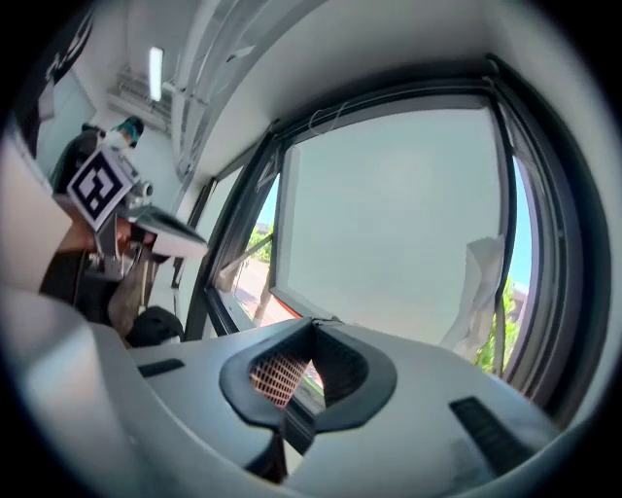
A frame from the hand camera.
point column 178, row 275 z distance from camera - 1.641 m
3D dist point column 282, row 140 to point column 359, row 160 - 0.383 m
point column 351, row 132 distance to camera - 0.443 m
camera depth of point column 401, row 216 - 0.353 m
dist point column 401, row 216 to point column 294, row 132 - 0.523 m
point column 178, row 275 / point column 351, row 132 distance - 2.508 m
